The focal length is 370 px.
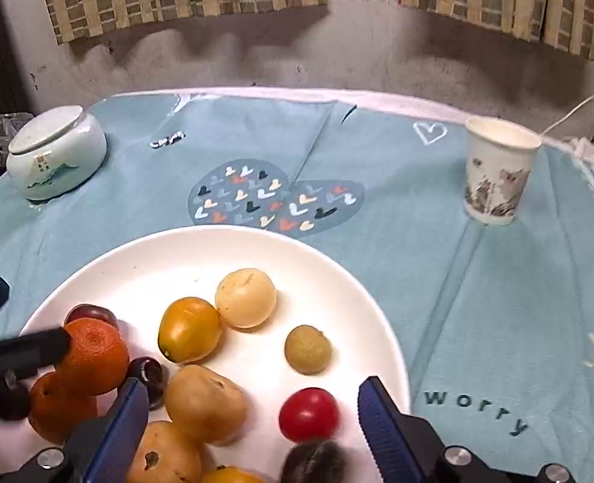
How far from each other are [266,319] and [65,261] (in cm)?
21.1

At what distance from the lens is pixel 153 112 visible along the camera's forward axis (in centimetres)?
52.0

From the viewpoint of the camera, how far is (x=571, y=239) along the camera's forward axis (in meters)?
0.283

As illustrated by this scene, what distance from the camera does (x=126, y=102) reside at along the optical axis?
0.579 meters

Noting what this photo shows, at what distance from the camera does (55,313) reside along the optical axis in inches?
8.77

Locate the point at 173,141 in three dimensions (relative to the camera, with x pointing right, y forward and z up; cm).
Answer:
(-15.0, 43.2, 12.7)

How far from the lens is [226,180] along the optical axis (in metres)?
0.372

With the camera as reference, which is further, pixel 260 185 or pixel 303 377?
pixel 260 185

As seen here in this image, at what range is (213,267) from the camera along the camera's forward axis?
0.263 metres

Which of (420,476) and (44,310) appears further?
(44,310)

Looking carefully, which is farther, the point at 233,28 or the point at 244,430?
the point at 233,28

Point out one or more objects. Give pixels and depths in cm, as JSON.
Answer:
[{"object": "red tomato", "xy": [309, 414], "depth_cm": 16.6}, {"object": "printed paper cup", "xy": [499, 171], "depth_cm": 27.3}, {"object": "round worktop", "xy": [531, 317], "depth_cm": 22.9}]

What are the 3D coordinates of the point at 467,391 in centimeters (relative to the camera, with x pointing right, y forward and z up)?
(10.8, 19.7, -8.7)

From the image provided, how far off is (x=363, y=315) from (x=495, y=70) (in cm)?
88.0

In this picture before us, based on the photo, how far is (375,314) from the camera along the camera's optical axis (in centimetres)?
20.7

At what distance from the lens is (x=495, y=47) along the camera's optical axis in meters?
0.731

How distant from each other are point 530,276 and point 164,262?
289 mm

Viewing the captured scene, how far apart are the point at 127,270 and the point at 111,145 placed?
278mm
